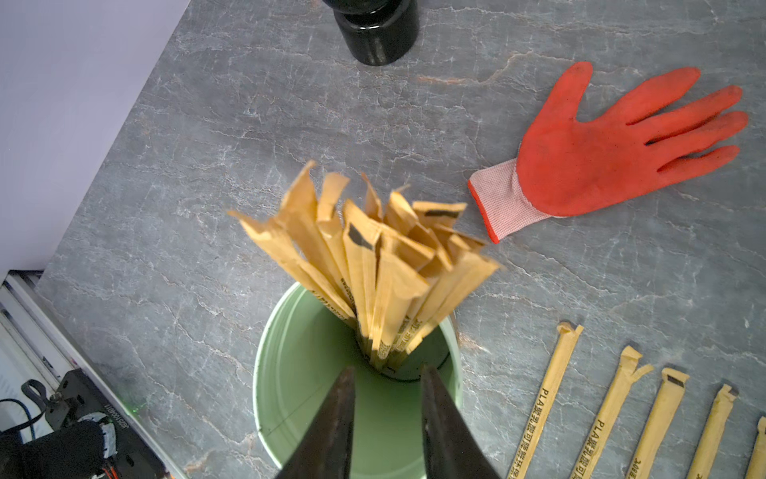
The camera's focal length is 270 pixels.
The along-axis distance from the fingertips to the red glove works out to 18 cm.
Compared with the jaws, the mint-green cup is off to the left.
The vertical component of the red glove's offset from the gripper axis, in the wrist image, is 3 cm up.
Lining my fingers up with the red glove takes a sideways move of 18 cm to the right.
